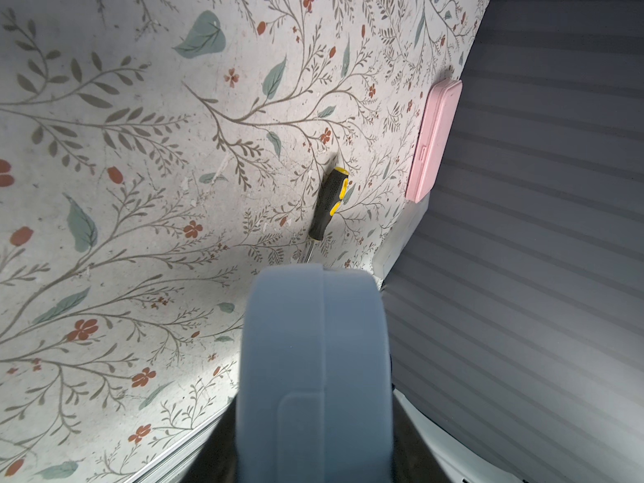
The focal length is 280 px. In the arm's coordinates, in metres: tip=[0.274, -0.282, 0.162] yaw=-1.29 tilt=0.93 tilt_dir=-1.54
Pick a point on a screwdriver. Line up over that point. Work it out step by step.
Screwdriver: at (333, 187)
Where the gripper would land: (116, 240)
Error right in the image ≈ 0.199 m
Error up in the image ≈ -0.041 m (as if seen from straight overhead; perspective puts the point's pixel above the landing spot)
Image right, in the arm's axes = (cos(yaw), sin(yaw)) = (cos(-1.29), sin(-1.29)) = (0.277, -0.961)
Image up, in the arm's axes = (-sin(yaw), cos(yaw)) = (0.961, 0.277)
Move = error right × image right + error up × image up = 0.199 × (0.277, -0.961) + (-0.041) × (0.961, 0.277) = (0.016, -0.203) m
New position = tip + move = (0.274, -0.282) + (0.016, -0.203) = (0.290, -0.485) m
Distance to move = √(0.016² + (-0.203)²) = 0.204 m
Already lined up (within 0.02 m)? 0.204 ≥ 0.02, so no
